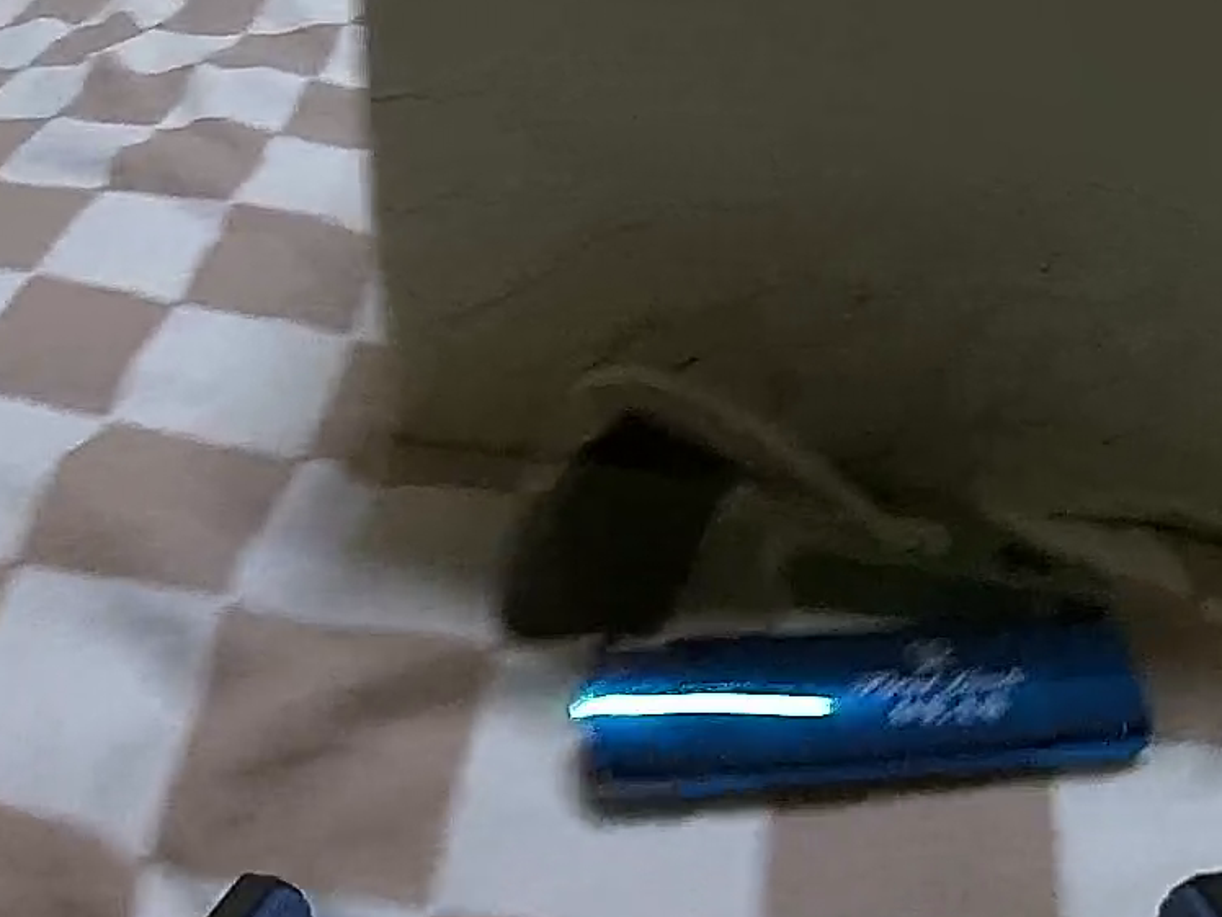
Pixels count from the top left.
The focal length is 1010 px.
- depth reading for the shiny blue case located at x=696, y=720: 124 mm.
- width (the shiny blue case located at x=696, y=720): 21 mm.
